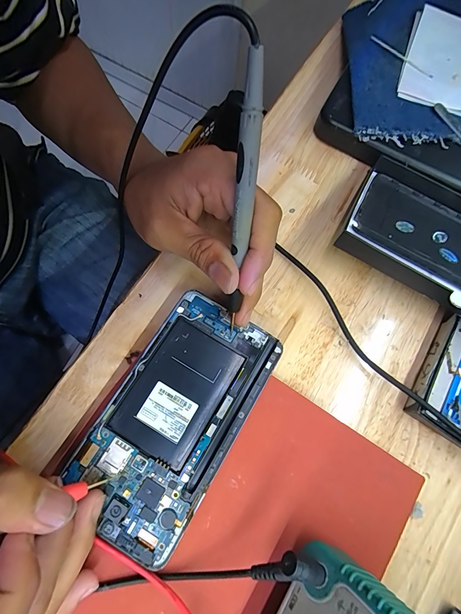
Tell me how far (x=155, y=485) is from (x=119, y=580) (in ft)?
0.165

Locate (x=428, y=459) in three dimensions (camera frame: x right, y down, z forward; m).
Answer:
(0.131, 0.101, 0.213)

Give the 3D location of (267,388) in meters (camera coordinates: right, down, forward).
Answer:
(0.024, 0.053, 0.209)

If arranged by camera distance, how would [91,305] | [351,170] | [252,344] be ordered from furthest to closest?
[91,305] > [351,170] > [252,344]

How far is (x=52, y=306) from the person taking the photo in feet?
1.338

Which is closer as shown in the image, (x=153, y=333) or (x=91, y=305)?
(x=153, y=333)

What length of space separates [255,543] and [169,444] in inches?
2.93

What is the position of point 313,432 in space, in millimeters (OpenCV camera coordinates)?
(53, 80, 204)

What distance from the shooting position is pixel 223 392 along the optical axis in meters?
0.207

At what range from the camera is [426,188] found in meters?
0.260

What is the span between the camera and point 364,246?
0.213 m

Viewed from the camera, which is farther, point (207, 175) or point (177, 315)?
point (177, 315)

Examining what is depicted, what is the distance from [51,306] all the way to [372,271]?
0.374m

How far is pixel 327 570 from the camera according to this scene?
15.6cm

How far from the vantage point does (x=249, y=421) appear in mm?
204

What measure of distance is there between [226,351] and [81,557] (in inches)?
5.15

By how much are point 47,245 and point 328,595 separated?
399 mm

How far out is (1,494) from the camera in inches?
5.16

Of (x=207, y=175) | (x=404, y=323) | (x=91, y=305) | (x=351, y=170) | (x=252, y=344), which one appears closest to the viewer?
(x=207, y=175)

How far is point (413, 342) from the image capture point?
9.22 inches

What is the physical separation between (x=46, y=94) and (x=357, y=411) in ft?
1.191

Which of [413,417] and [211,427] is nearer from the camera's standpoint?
[211,427]

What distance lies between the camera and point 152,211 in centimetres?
19.0
